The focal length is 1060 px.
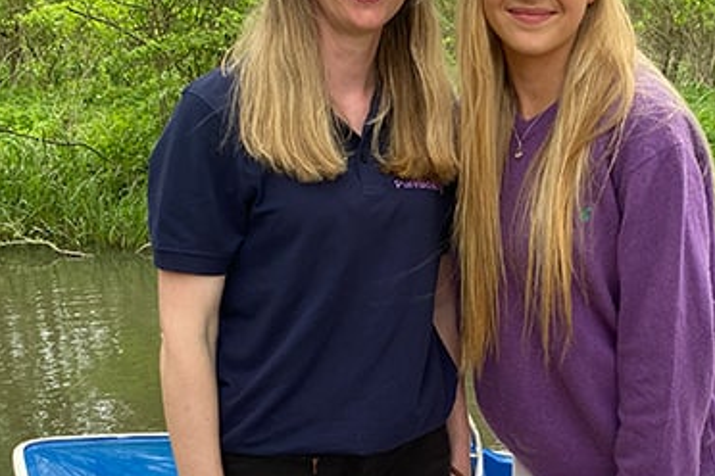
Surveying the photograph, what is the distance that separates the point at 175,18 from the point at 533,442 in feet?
29.4

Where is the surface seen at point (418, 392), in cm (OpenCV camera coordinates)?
(10, 25, 171)

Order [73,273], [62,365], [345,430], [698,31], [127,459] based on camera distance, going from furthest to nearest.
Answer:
1. [698,31]
2. [73,273]
3. [62,365]
4. [127,459]
5. [345,430]

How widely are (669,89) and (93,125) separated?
34.5ft

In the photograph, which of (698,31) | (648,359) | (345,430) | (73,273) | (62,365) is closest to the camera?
(648,359)

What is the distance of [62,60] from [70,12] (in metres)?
2.22

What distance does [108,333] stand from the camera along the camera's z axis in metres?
7.57

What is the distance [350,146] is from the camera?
1647 millimetres

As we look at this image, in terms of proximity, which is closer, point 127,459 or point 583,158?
point 583,158

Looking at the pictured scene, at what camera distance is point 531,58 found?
156cm

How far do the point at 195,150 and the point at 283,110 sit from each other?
140mm

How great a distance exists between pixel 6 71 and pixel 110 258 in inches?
305

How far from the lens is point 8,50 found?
55.6ft

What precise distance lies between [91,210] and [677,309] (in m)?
9.60

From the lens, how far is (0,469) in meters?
5.40

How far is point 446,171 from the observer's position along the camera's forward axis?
5.45ft

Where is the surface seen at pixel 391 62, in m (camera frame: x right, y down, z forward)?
(0.06, -0.29, 1.76)

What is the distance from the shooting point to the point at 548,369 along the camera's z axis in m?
1.51

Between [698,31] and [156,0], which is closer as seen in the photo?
[156,0]

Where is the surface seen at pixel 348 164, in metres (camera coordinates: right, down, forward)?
(-0.01, -0.11, 1.62)

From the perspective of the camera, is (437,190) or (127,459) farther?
(127,459)

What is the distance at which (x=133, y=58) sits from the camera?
9.89m

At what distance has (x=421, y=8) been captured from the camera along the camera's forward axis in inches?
70.2
